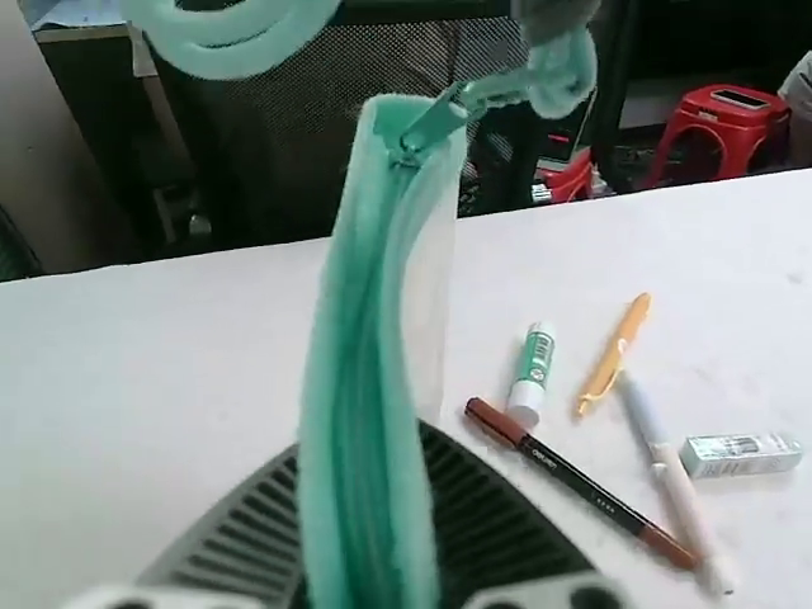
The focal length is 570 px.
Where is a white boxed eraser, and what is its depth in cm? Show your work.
Position in the image: (741, 454)
Edges: (738, 435), (742, 475)
Apparent span = √((742 − 738)² + (475 − 435)²) = 40 px
True span ≈ 2.1 cm
Distance from the camera = focal length × true span / apparent span = 570 × 2.1 / 40 = 29.9 cm
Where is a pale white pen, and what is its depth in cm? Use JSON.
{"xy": [666, 471], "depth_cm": 30.7}
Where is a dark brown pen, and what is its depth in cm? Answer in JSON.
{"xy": [577, 480], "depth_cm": 30.2}
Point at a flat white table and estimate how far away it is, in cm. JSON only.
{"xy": [140, 381], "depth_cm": 37.1}
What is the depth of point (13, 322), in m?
0.41
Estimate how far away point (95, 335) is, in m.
0.41
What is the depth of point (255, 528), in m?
0.09
